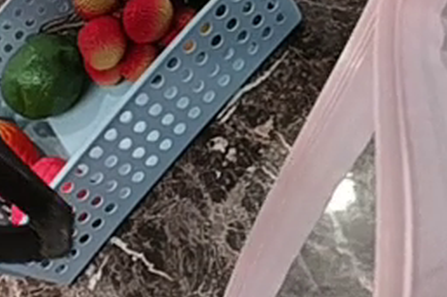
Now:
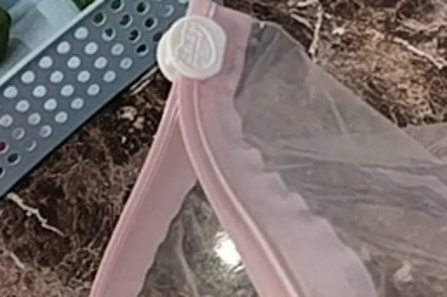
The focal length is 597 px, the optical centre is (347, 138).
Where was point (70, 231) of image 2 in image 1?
[178, 275]
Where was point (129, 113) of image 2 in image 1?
[220, 145]
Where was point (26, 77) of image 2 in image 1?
[109, 134]
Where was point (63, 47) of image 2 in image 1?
[141, 99]
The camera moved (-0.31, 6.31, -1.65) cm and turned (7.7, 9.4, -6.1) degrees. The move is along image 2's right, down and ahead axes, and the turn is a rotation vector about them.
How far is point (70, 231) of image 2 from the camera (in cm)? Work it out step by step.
Same point in image 1: (178, 275)
Lens distortion: too large to triangulate
Depth ≈ 35.4 cm
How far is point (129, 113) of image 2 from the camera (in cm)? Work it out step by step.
Same point in image 1: (220, 145)
Lens distortion: too large to triangulate
Depth ≈ 40.2 cm
